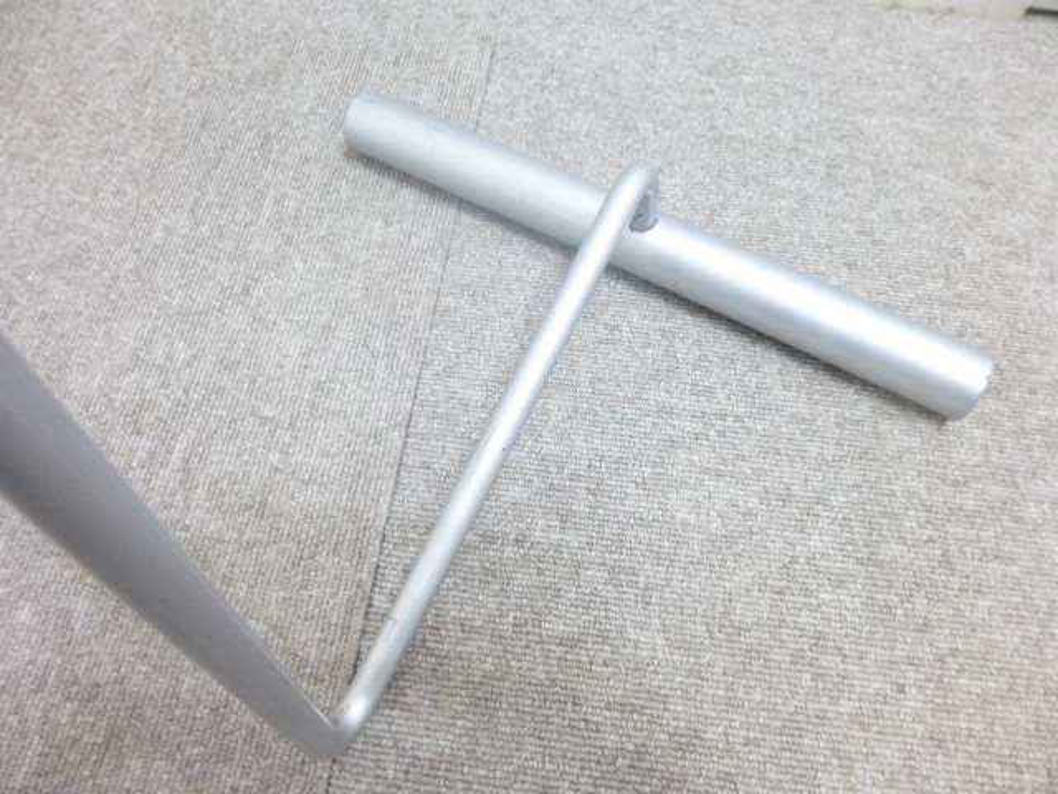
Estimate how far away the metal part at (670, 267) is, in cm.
36.2
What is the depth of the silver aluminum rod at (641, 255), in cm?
36.2
